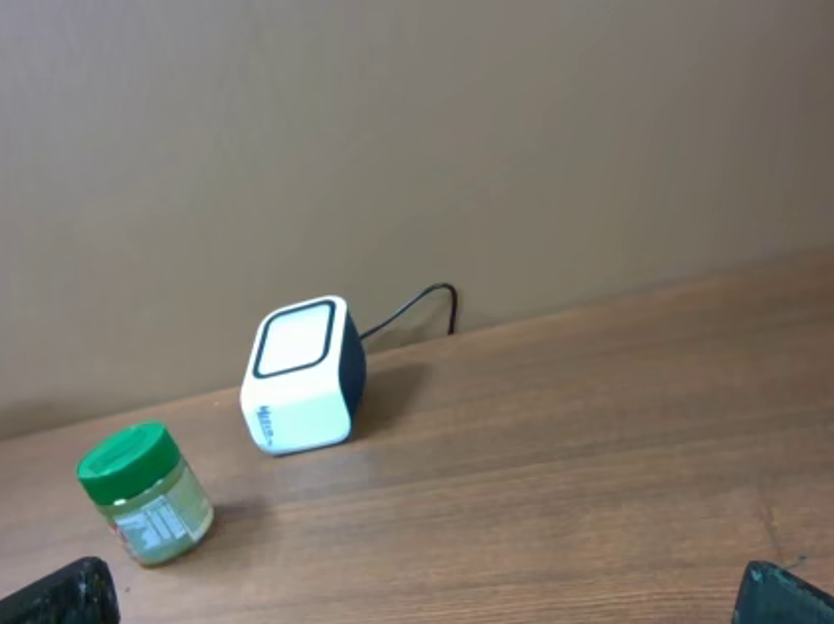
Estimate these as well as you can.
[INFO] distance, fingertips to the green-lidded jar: 38.7 cm
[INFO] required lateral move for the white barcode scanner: Left
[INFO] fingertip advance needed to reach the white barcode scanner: 40.0 cm
